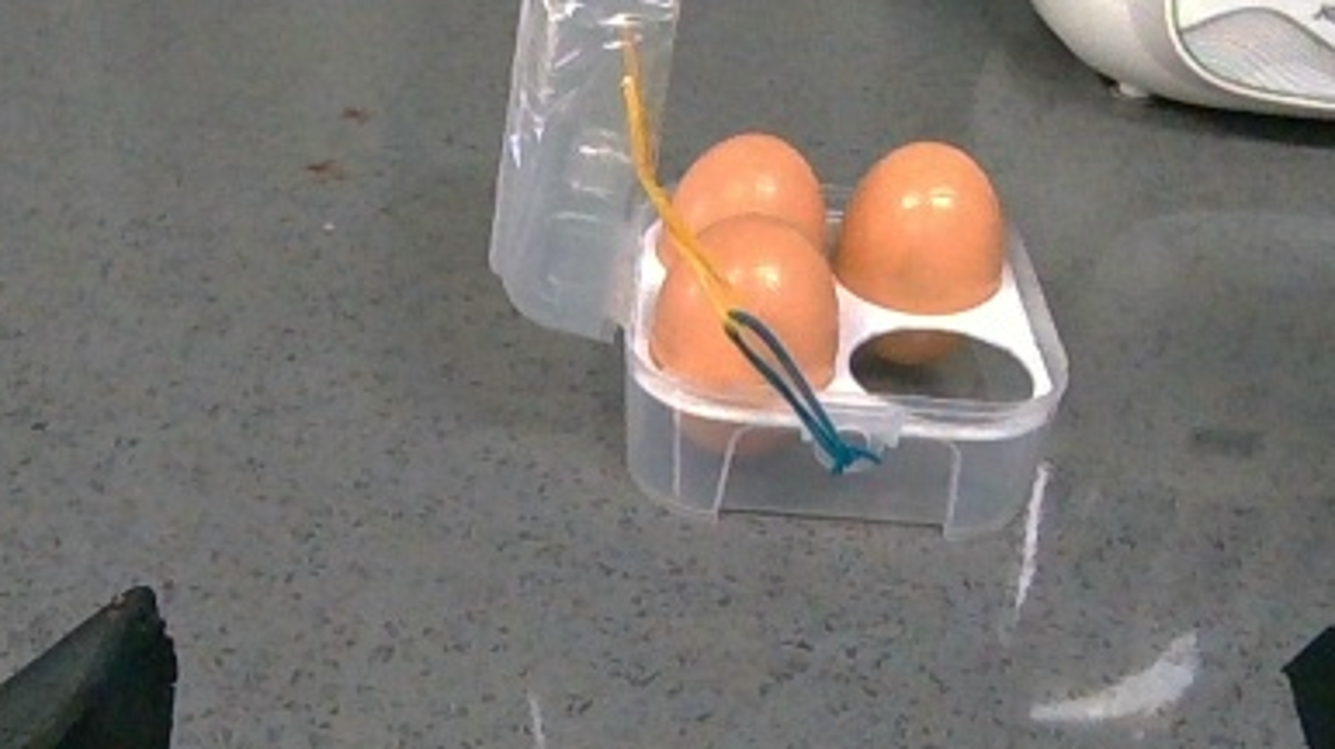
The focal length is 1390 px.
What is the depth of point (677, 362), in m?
0.302
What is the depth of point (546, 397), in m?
0.351
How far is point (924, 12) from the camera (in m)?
0.629
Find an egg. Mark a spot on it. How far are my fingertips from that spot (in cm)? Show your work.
Where the fingertips would meet: at (733, 641), depth ~ 10.2 cm
Egg: at (757, 171), depth ~ 33.6 cm
Ahead = object depth - fingertip depth = 33.6 - 10.2 = 23.4 cm
Right of the fingertips ~ 2.6 cm
Down from the fingertips ~ -6.5 cm
Distance = sqrt(ahead**2 + right**2 + down**2) = sqrt(23.4**2 + 2.6**2 + (-6.5)**2) = 24.4 cm
